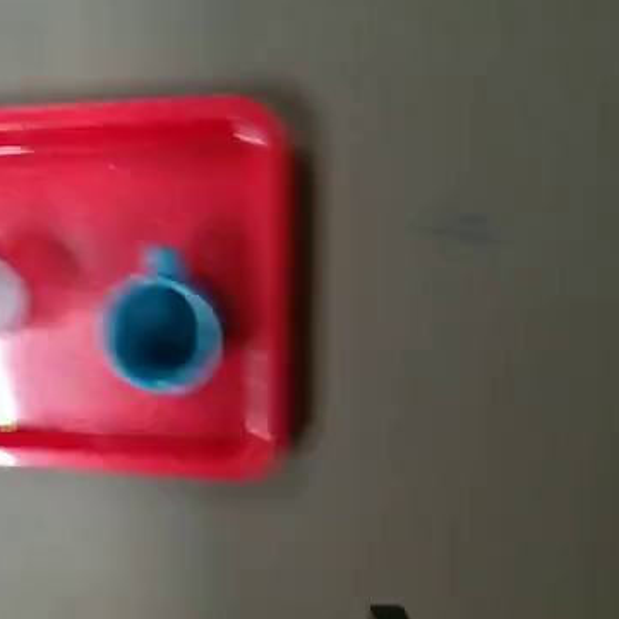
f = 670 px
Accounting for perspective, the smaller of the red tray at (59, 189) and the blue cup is the blue cup.
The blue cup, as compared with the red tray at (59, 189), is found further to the right in the image.
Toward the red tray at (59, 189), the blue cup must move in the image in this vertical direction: up.
